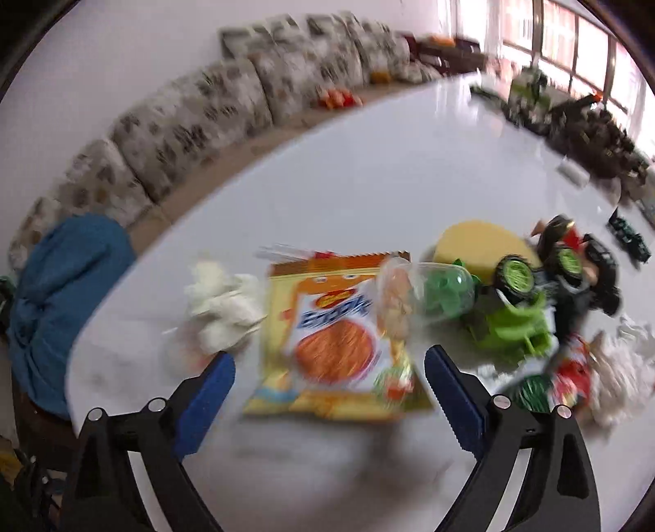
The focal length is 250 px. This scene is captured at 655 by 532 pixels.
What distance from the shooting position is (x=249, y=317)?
0.460 feet

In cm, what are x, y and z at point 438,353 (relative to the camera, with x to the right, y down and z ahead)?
(4.5, 2.8, 9.4)

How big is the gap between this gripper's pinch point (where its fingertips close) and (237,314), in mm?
58

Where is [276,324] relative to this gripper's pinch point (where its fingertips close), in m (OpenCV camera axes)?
(-0.032, -0.013, 0.016)

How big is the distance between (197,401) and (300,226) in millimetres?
147

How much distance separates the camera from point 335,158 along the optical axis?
24.0 centimetres

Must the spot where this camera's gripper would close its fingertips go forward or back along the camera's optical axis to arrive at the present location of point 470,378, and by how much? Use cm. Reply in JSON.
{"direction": "back", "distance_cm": 5.2}

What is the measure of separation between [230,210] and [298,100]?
53.21 inches

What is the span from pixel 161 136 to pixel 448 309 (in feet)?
3.87

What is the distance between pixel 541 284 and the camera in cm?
9.3

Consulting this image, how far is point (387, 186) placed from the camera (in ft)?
0.68

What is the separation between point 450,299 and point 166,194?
47.26 inches

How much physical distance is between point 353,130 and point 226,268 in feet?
0.78

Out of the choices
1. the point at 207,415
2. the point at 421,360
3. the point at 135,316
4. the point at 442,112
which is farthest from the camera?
the point at 442,112

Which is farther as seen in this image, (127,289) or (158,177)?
(158,177)

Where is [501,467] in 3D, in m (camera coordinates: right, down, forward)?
(0.042, 0.045, 0.038)

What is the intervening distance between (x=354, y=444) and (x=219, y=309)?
10.4cm

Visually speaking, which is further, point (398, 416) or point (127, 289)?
point (127, 289)

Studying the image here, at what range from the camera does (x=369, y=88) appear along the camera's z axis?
1.36 metres

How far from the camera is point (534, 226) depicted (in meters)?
0.17

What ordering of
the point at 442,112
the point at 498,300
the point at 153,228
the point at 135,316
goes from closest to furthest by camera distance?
the point at 498,300, the point at 135,316, the point at 442,112, the point at 153,228

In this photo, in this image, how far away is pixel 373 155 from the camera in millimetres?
238

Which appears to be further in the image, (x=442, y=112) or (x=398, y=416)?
(x=442, y=112)

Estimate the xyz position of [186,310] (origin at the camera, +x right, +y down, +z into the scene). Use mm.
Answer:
(-102, 19, 160)

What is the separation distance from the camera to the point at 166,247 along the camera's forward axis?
0.20 m

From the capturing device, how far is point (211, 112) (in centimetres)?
85.0

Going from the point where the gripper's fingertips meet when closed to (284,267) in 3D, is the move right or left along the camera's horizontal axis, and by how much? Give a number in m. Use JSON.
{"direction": "left", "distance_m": 0.031}
